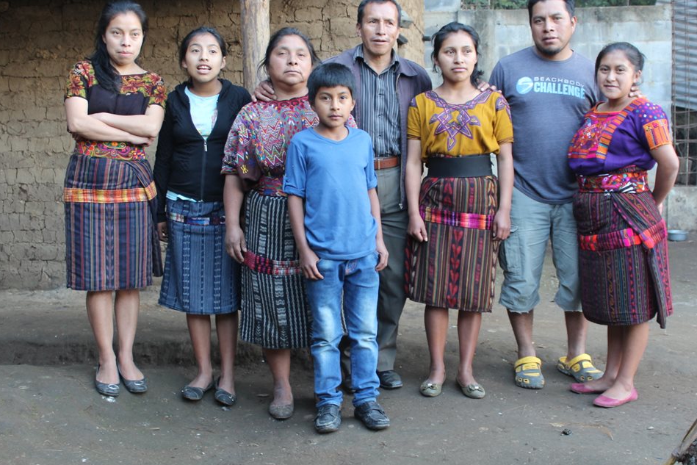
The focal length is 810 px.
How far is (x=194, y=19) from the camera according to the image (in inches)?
262

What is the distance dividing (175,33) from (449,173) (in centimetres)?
373

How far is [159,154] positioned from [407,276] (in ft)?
4.30

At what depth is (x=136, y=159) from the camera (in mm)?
3758

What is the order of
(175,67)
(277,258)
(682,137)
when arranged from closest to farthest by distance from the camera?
(277,258), (175,67), (682,137)

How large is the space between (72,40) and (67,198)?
12.1 feet

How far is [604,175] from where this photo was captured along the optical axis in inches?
144

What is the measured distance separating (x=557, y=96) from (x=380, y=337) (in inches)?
58.0

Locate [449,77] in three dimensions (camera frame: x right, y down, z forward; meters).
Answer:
(0.46, -0.71, 3.72)

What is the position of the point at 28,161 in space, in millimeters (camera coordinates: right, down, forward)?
(-2770, -610, 7124)

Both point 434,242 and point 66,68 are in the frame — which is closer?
point 434,242

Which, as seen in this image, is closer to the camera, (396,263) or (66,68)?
(396,263)

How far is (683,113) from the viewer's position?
1019cm

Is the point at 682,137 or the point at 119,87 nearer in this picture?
the point at 119,87

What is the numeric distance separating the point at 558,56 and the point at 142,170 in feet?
6.81

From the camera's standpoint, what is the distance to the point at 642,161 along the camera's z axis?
3649mm

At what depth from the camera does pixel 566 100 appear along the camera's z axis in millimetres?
3903

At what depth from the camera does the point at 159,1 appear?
6.68 metres

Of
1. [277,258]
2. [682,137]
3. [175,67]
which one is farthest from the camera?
[682,137]

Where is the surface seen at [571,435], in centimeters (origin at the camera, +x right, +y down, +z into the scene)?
(95, 86, 341)

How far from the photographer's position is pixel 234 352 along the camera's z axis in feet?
13.1

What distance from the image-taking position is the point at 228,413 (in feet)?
12.5

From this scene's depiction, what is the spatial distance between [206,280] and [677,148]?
8244mm
